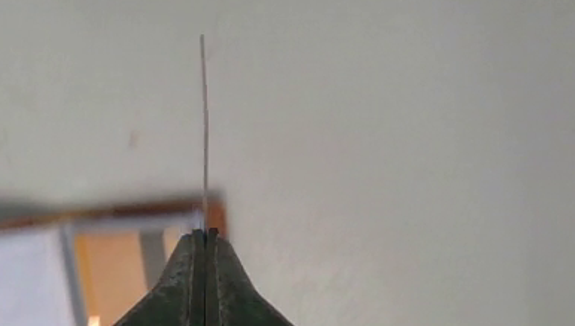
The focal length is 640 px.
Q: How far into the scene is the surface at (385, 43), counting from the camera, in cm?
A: 31.2 cm
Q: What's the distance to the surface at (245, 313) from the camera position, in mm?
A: 98 mm
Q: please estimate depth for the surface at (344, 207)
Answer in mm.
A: 333 mm
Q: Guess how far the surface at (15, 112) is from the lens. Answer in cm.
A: 31.0 cm
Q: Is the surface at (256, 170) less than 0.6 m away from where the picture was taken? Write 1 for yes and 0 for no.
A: 1
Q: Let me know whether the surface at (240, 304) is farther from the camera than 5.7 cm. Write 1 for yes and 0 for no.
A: 1
